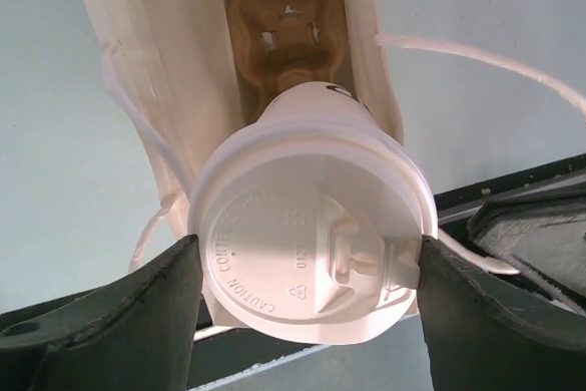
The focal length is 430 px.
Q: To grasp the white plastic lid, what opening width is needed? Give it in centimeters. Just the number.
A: 8.3
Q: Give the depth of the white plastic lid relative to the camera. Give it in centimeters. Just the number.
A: 13.6
